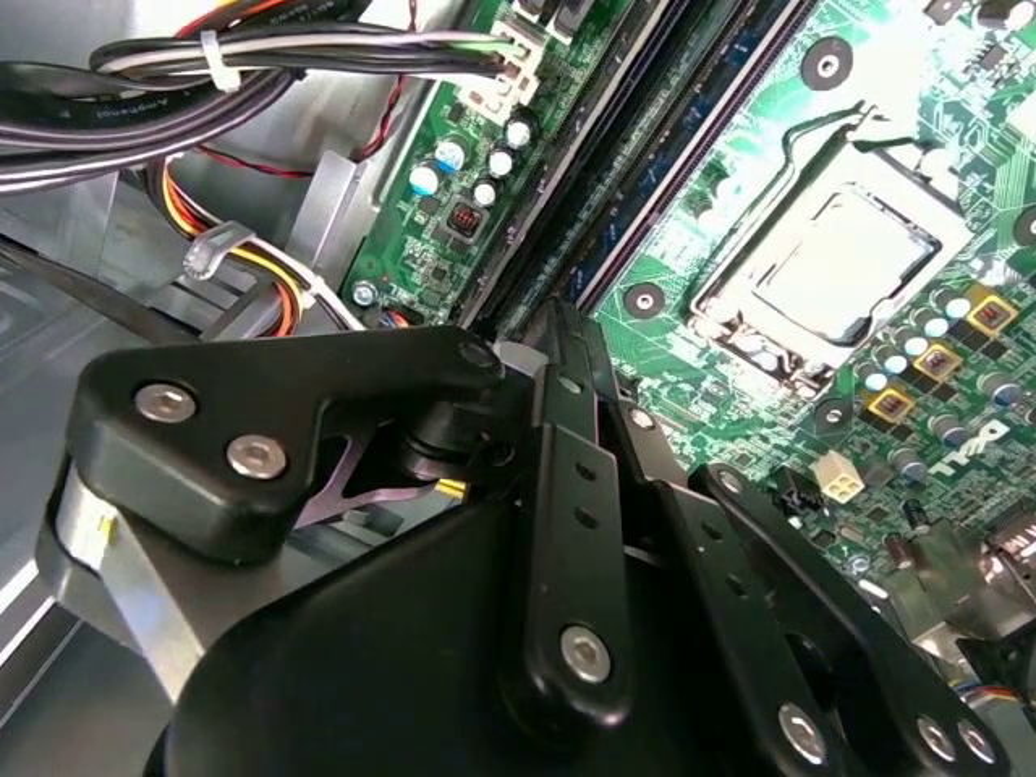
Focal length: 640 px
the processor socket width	6.5 cm.
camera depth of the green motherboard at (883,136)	16.1 cm.
